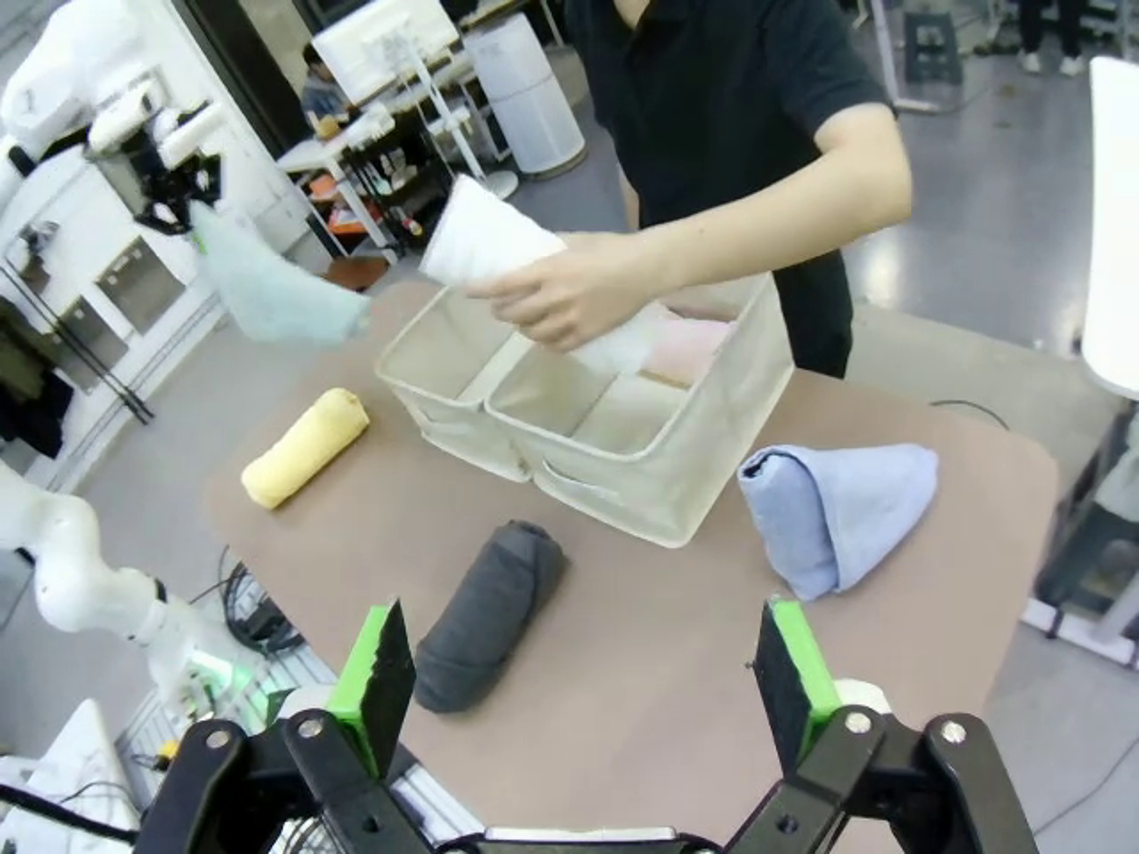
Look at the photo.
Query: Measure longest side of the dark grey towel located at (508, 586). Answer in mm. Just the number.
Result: 209
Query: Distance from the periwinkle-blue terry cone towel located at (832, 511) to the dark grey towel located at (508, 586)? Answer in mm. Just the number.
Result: 312
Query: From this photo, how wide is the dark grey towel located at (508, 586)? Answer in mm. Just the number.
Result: 75
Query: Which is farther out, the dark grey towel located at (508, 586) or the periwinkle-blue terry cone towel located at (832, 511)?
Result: dark grey towel
